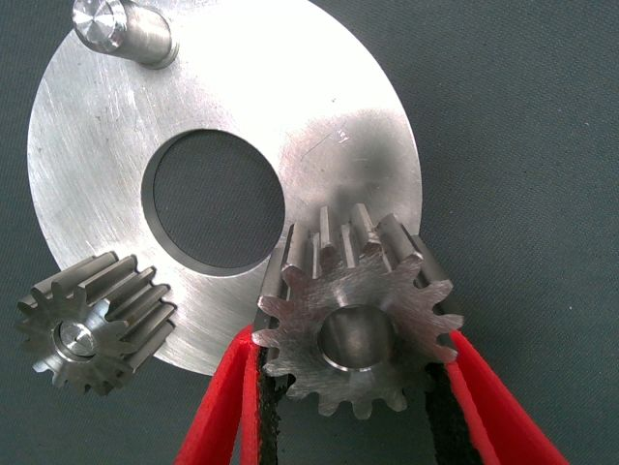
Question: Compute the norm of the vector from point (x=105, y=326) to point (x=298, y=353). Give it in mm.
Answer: ~72 mm

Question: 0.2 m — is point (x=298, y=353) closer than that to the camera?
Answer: Yep.

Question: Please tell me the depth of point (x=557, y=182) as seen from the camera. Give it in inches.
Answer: Maybe 4.7 in.

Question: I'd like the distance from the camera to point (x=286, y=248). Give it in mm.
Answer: I'd say 80 mm.

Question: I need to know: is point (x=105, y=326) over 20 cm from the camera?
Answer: Nope.

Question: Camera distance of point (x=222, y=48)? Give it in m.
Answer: The camera is 0.111 m from point (x=222, y=48).

